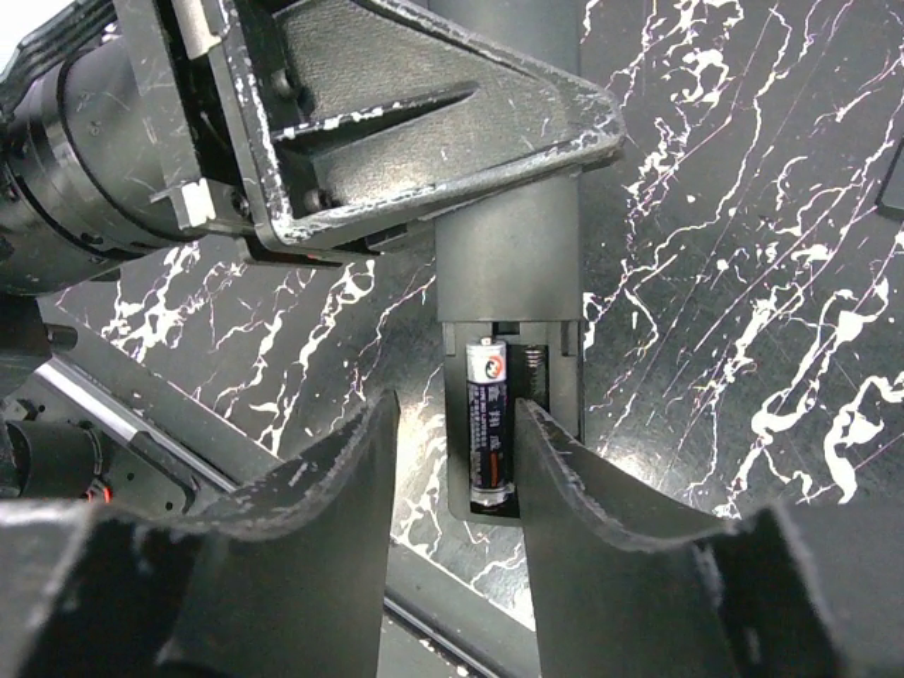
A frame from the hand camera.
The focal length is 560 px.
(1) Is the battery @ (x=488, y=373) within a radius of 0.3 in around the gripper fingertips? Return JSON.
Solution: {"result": false}
